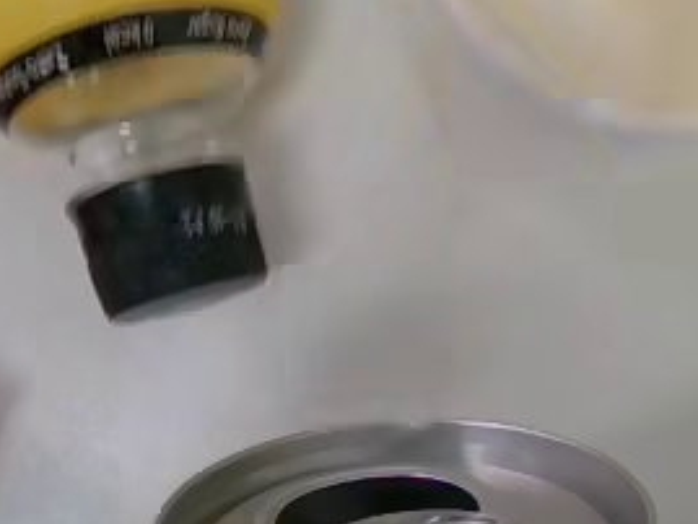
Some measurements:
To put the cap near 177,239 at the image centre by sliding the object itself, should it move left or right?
right

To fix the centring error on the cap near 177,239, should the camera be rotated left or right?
left

